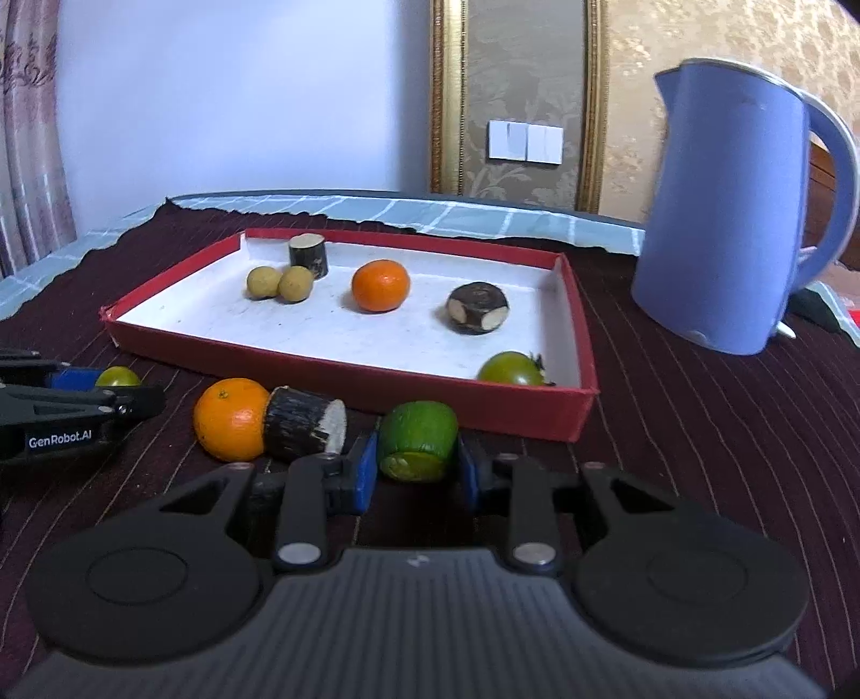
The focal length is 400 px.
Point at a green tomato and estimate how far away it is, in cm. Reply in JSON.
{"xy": [511, 369], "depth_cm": 18.6}
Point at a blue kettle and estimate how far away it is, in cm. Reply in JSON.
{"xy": [731, 210], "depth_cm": 21.5}
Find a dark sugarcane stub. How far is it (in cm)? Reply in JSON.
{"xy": [303, 432], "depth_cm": 15.1}
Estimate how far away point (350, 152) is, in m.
0.927
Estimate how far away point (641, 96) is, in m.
0.760
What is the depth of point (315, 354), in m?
0.248
